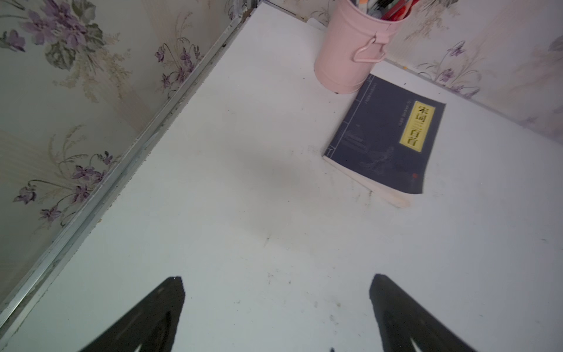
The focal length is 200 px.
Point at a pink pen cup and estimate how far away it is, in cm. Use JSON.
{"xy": [350, 51], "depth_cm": 28.2}
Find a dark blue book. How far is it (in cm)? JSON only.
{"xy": [383, 137], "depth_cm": 31.4}
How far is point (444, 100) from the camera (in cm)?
37.9
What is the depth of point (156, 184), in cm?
26.4
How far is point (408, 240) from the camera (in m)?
0.273
